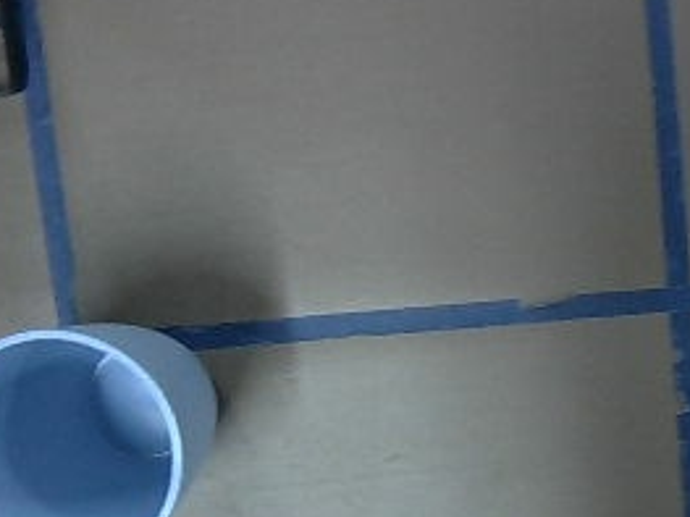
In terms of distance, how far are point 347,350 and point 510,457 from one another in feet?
0.255

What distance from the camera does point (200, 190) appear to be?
0.489 metres

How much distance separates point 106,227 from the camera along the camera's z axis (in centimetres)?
49.4

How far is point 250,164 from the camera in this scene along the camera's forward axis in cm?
48.6

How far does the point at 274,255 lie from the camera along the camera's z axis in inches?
19.18

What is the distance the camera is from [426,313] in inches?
18.93

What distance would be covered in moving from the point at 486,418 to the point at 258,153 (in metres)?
0.137

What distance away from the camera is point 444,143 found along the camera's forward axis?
477mm

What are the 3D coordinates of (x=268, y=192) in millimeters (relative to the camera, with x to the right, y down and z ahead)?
(-29, -25, 486)

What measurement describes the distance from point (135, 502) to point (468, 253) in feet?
0.517

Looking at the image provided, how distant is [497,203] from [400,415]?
0.093 metres

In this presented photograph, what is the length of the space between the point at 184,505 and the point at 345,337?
9.4cm

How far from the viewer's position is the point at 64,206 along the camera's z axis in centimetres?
49.6

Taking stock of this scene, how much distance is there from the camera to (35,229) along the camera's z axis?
0.498 meters

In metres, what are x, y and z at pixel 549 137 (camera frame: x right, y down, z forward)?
(0.079, -0.047, 0.472)

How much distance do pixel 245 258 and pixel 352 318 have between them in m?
0.048

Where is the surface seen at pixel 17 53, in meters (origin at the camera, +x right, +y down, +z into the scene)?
(-0.122, -0.076, 0.489)

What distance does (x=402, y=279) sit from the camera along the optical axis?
1.580 feet
